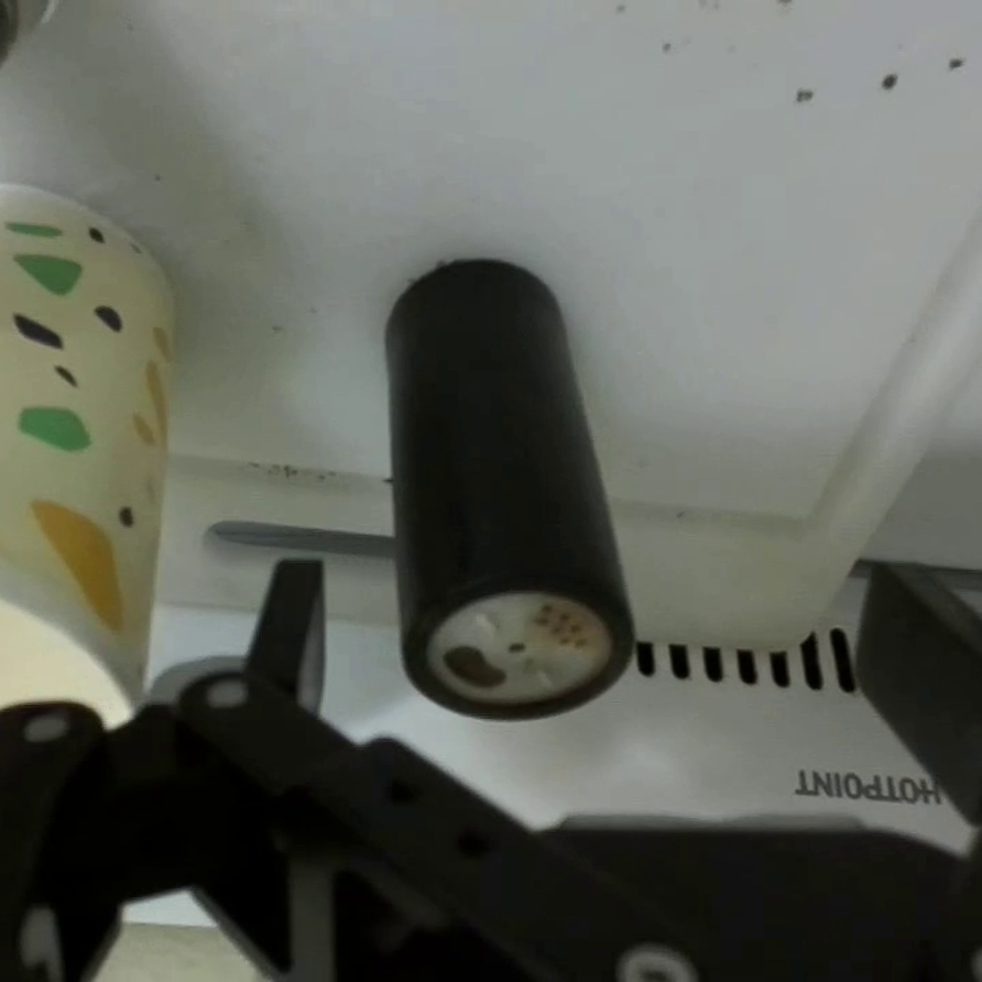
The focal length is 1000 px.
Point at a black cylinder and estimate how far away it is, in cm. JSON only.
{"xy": [517, 638], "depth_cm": 15.9}
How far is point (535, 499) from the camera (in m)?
0.164
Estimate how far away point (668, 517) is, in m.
0.268
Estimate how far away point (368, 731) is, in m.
0.284
